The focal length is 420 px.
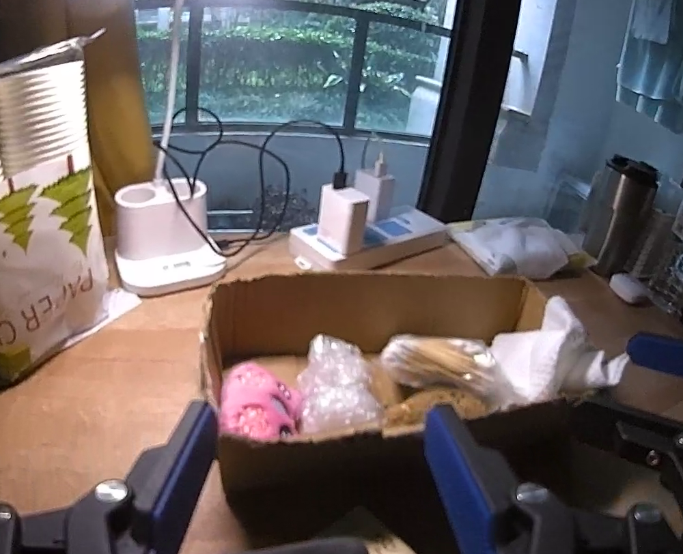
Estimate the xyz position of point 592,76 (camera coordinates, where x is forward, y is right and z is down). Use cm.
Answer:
(175.6, 134.6, -108.7)

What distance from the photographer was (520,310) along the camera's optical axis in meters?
0.344

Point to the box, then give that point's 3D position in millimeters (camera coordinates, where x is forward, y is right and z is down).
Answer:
[362,303], at (305, 15, 19)

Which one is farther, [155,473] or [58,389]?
[58,389]

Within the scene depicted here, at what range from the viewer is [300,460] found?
0.611 ft

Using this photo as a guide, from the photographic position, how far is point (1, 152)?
19.3cm

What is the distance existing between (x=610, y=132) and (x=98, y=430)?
7.637 feet

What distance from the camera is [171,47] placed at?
0.295 m

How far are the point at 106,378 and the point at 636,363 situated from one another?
337mm

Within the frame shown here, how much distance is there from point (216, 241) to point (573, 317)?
34.2 cm

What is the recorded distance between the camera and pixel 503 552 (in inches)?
2.49

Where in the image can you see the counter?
(61,413)

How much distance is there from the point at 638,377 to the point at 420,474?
28.4 cm

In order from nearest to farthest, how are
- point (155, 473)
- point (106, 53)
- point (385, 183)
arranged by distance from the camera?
point (155, 473)
point (106, 53)
point (385, 183)

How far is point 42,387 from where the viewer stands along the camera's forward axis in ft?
0.768

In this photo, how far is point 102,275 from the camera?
29.4cm

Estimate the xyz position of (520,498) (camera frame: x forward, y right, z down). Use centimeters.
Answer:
(7.1, 3.7, 4.4)

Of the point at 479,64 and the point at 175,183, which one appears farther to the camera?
the point at 479,64

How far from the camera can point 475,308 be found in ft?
1.093
